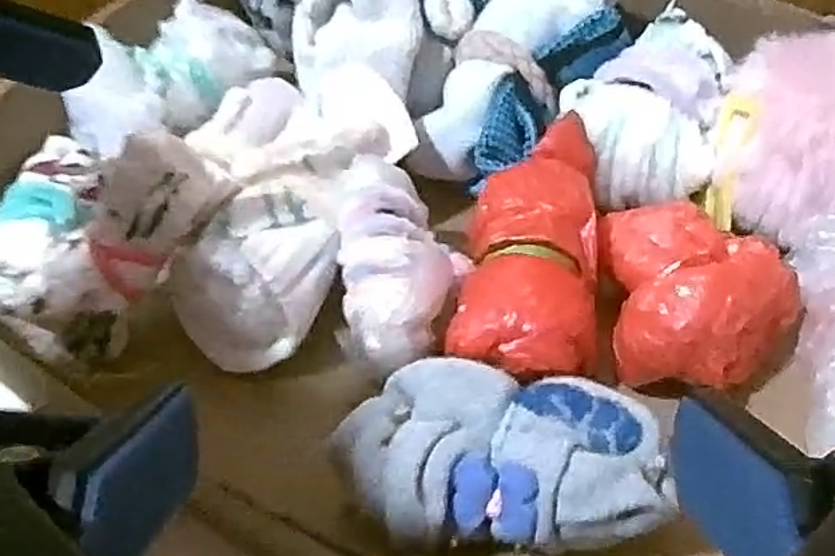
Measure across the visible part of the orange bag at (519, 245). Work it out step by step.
Physical span ≈ 3.3 cm
Endpoints: (469, 245), (598, 247)
Apparent span = √((598 - 469)² + (247 - 245)²) = 129 px
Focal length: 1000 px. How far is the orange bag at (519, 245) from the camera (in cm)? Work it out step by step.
Distance = focal length × physical span / apparent span = 1000 × 3.3 / 129 = 25.6 cm
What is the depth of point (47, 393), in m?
0.23
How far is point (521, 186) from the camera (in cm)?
25.9
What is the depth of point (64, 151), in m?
0.28
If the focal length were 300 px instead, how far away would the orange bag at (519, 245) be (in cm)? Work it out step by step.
Distance = focal length × physical span / apparent span = 300 × 3.3 / 129 = 7.7 cm
